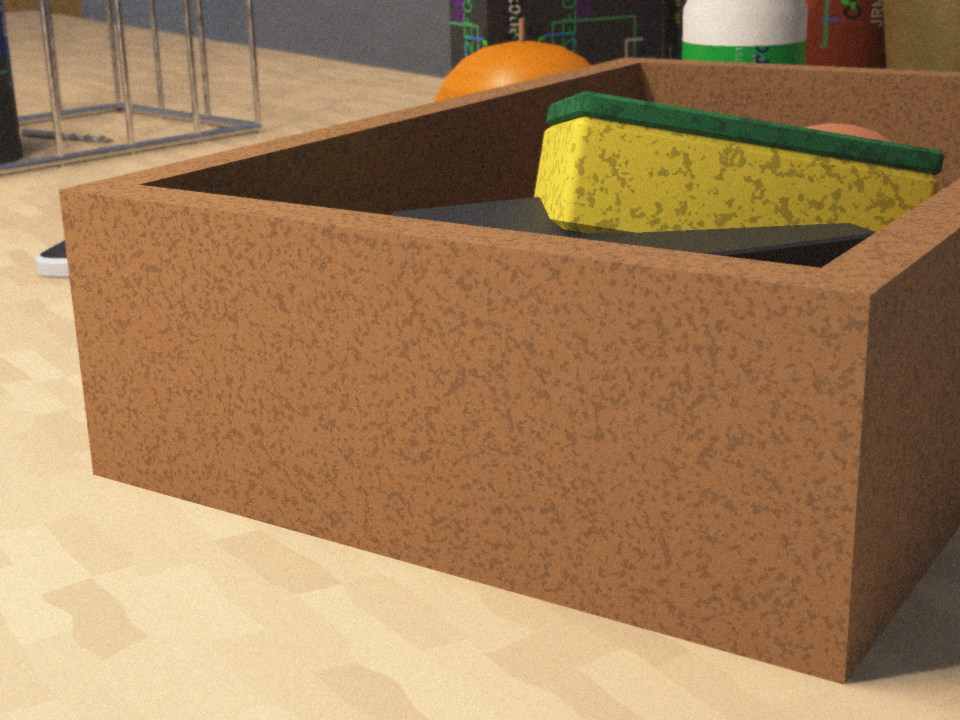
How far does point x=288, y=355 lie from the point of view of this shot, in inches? Maybe 12.4 in.
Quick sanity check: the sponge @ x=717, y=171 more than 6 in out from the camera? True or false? true
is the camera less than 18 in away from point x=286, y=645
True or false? true
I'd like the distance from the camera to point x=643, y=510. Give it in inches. That's 10.8 in.
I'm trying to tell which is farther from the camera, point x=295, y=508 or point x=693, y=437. I'd go with point x=295, y=508.
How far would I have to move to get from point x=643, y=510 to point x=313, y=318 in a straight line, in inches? Somewhere around 3.4 in.
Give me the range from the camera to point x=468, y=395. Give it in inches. I'd estimate 11.4 in.
